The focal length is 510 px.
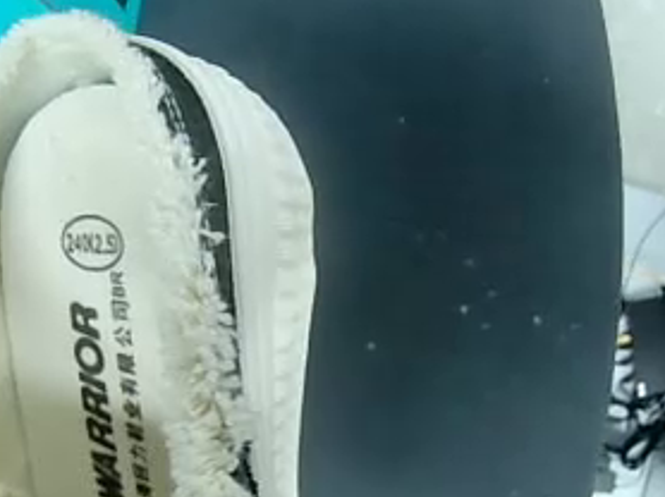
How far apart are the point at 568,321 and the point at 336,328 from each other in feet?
0.514

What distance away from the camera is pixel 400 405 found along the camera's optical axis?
308mm

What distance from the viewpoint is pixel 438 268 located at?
321 millimetres

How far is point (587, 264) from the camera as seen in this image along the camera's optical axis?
0.319 m

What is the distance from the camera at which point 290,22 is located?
355 millimetres

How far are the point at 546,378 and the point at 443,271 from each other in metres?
0.099

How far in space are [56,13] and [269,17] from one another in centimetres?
15.7

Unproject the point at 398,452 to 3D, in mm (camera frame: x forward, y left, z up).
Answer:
(304, -44, -128)

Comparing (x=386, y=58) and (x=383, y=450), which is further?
(x=386, y=58)

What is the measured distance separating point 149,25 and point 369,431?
34.7 centimetres

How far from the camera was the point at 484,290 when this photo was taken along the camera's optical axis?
0.318 metres

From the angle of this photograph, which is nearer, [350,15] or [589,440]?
[589,440]

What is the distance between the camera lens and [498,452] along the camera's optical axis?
0.987 feet

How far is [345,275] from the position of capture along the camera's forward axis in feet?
1.059

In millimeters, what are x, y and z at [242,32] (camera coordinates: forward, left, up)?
(356, 61, 167)

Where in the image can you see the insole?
(84, 388)

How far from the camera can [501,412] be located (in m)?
0.305

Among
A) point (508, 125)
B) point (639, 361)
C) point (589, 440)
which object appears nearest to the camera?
point (589, 440)
